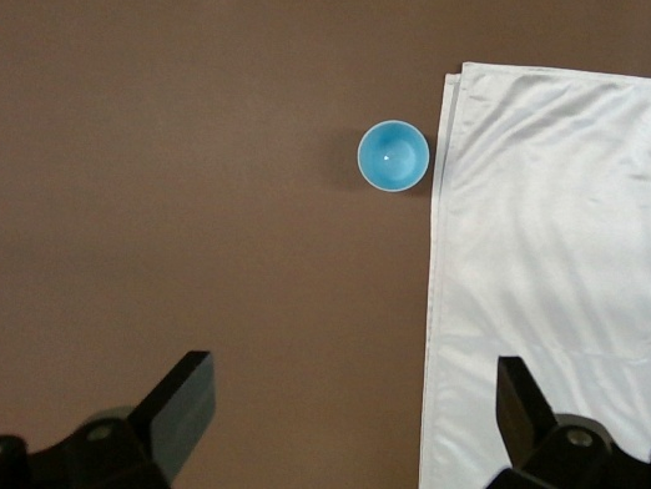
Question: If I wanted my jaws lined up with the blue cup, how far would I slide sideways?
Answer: Right by 1.6 centimetres.

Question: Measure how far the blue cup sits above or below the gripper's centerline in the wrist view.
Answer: Up by 7.7 centimetres.

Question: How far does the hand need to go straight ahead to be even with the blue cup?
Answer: 44.1 centimetres.

